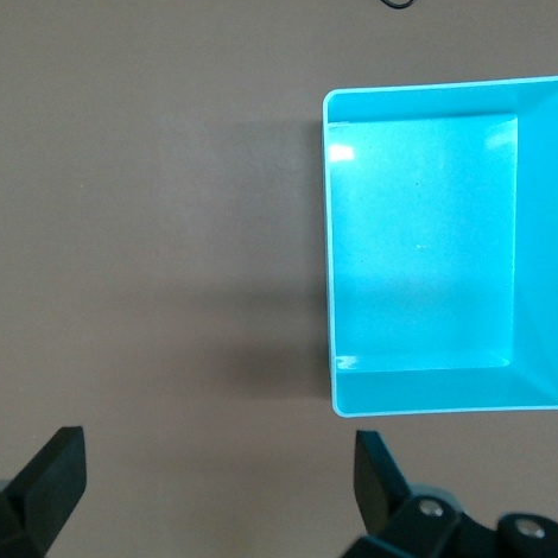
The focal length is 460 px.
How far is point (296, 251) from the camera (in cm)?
54.4
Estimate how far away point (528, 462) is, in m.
0.566
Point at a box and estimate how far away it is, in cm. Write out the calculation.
Location: (547, 226)
Endpoints: (454, 84), (463, 411)
Span in the image = sqrt((463 - 454)^2 + (411 - 84)^2) = 327 px
Real span ≈ 31.9 cm
Depth = focal length * real span / span in the image = 460 * 31.9 / 327 = 44.9 cm
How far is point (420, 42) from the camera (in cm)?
51.0
